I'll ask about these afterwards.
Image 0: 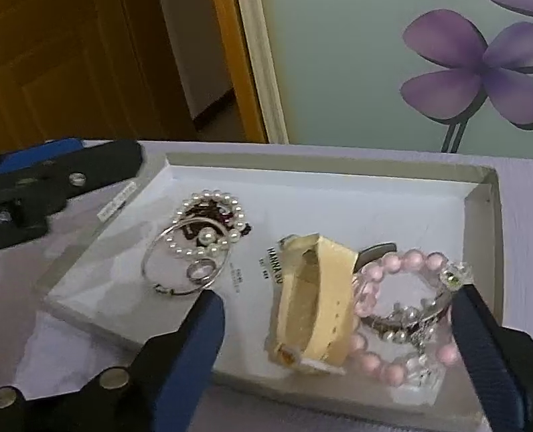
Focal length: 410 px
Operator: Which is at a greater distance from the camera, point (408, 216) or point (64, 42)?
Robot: Point (64, 42)
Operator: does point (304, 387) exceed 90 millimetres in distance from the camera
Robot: Yes
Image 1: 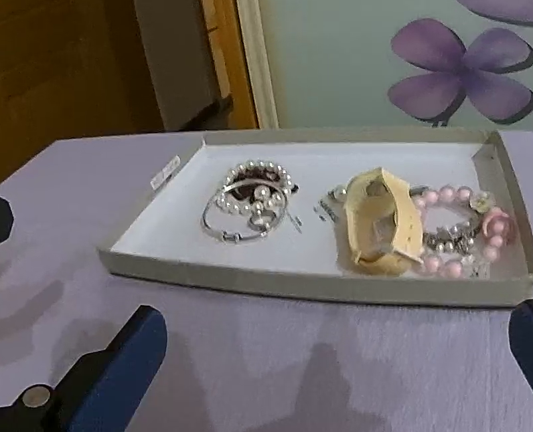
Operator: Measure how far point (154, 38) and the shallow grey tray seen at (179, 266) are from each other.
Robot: 2066 millimetres
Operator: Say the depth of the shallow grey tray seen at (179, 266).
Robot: 263 millimetres
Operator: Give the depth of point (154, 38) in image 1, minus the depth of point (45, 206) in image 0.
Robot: 1875 millimetres
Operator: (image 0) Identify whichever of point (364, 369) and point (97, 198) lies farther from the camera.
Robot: Point (97, 198)
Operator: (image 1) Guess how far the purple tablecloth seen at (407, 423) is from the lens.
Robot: 169 millimetres
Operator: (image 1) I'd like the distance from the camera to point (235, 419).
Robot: 192 millimetres
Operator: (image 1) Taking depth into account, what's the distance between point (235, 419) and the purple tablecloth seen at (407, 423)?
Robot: 84 millimetres
